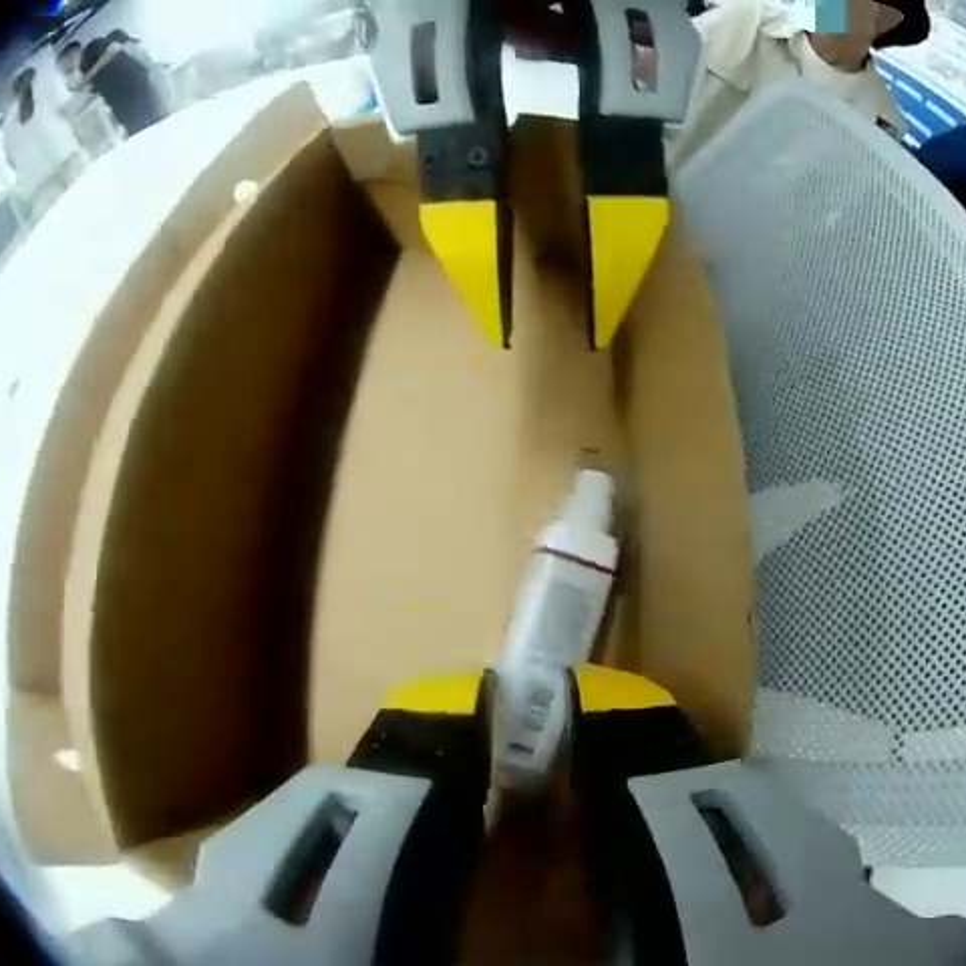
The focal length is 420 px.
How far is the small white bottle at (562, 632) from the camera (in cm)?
13.3
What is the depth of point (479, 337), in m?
0.196
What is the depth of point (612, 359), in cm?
19.7
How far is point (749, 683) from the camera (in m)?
0.071
